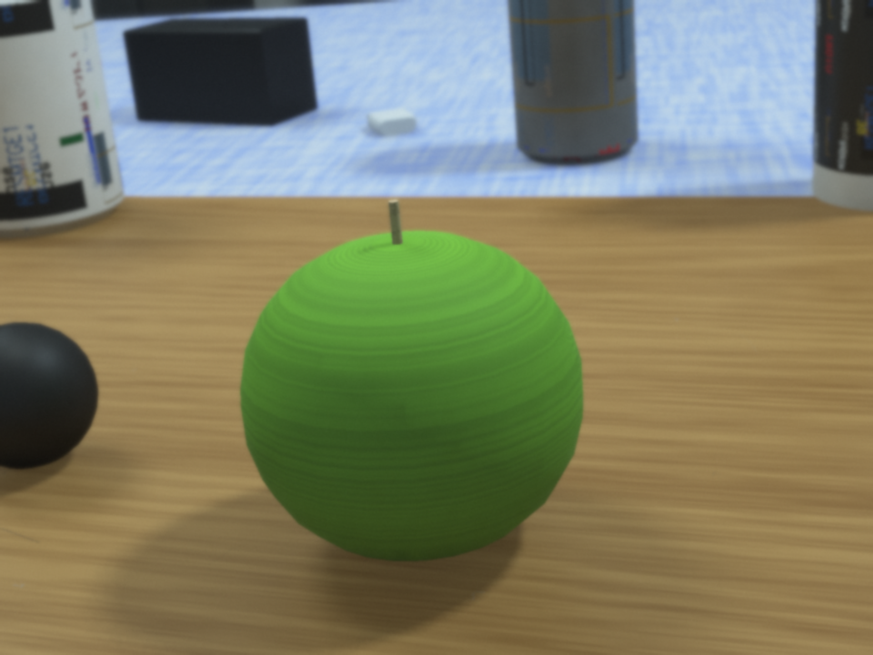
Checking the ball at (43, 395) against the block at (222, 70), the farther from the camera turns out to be the block.
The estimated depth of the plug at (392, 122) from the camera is 0.778 metres.
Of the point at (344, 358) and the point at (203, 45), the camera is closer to the point at (344, 358).
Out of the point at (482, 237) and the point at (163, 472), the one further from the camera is the point at (482, 237).
